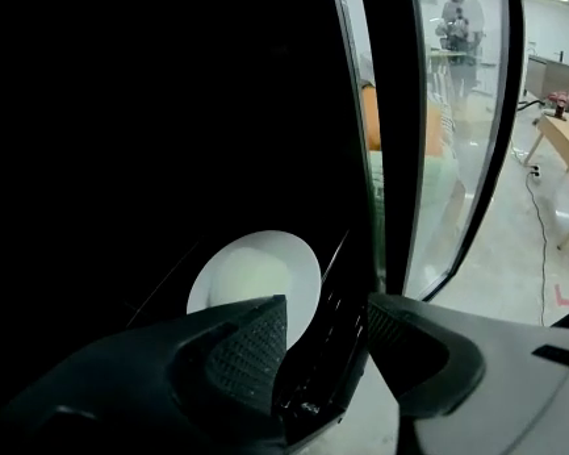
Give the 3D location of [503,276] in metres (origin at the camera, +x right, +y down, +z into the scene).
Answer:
(0.919, 0.265, 0.544)

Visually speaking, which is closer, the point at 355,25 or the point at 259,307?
the point at 259,307

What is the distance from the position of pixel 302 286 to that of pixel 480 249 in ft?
3.190

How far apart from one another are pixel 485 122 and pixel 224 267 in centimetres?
50.4

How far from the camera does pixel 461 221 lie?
0.437 m

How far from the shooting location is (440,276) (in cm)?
62.6

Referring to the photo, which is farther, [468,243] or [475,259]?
[475,259]

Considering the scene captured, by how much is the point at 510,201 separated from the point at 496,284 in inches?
22.57

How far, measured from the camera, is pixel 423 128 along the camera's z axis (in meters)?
0.131

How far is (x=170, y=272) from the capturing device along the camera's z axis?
33.1 cm

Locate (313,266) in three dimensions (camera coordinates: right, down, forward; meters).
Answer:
(0.027, 0.038, 0.192)

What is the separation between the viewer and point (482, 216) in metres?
0.382

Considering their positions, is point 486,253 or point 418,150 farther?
point 486,253

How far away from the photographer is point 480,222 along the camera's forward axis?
1.313 feet

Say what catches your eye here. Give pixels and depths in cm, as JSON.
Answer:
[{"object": "white plate", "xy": [250, 276], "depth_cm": 19.9}]

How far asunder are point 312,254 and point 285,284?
40 mm

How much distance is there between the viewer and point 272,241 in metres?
0.225

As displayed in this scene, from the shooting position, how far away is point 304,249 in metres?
0.207
